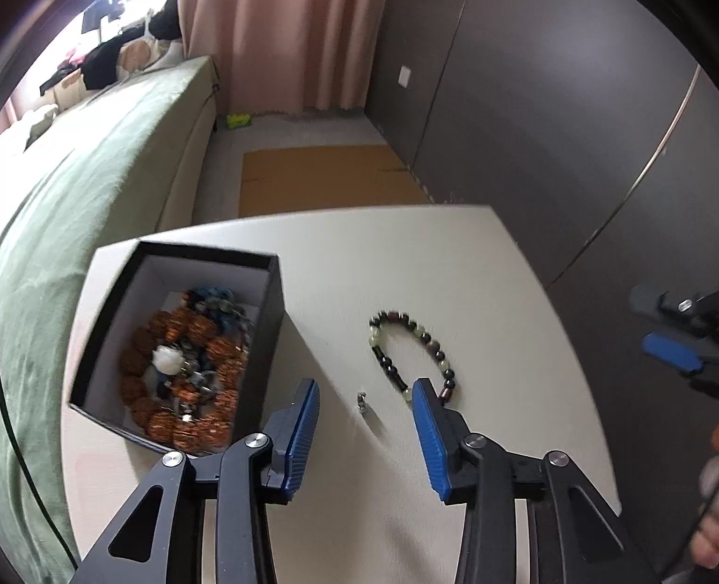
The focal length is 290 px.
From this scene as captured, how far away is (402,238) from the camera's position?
25.3cm

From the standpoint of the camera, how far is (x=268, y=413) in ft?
0.51

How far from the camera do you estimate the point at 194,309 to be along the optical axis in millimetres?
164

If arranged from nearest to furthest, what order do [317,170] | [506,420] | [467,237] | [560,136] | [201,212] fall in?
1. [506,420]
2. [467,237]
3. [560,136]
4. [201,212]
5. [317,170]

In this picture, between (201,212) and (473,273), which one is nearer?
(473,273)

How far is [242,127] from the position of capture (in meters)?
1.23

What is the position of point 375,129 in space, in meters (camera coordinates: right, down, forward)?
(0.077, -0.845, 1.331)

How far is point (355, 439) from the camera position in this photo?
156 millimetres

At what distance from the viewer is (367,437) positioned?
6.20 inches

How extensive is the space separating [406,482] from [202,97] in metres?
1.22

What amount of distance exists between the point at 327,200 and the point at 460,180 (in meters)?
0.44

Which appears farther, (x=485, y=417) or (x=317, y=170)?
(x=317, y=170)

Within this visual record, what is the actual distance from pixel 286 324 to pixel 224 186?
3.181ft

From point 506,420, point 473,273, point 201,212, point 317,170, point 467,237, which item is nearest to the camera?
point 506,420

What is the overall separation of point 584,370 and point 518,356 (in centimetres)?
47.3

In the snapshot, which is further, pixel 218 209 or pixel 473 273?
pixel 218 209

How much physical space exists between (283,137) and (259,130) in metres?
0.16

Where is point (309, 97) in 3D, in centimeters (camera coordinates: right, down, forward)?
(-25.9, -101.1, 122.9)

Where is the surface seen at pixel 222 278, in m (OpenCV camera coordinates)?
(-0.086, -0.010, 0.168)

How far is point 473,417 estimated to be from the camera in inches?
6.72

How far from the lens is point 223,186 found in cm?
94.1

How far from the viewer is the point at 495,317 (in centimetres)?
21.8

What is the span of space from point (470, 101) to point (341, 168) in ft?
1.85
